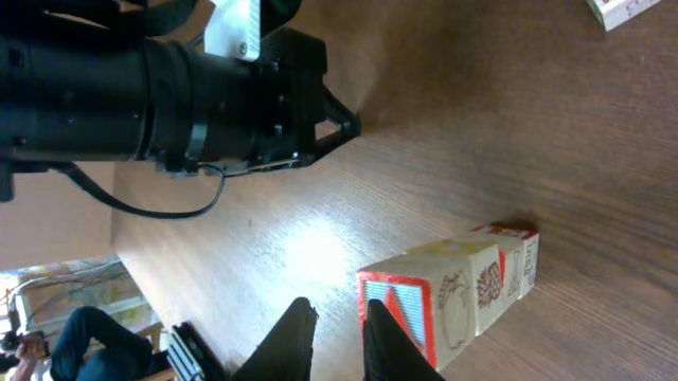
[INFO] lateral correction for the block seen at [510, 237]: 87 millimeters to the right.
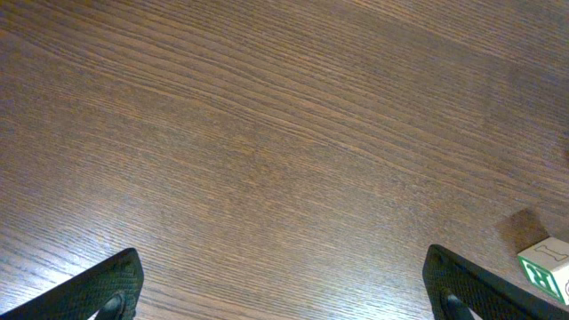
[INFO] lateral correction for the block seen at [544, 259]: 193 millimeters to the right.
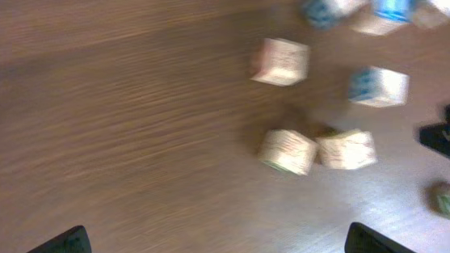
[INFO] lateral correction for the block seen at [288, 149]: 58 millimeters to the right.
